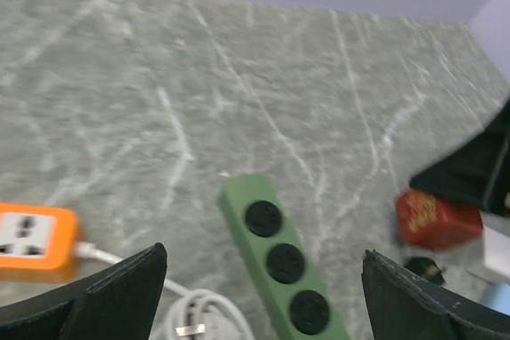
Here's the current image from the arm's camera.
Prompt: Would a ruler show the dark red socket block as wider than 10 cm? Return a boolean.
Response: False

Prompt: Camera-to-dark red socket block range? Use centimeters.
Response: Roughly 31.9 cm

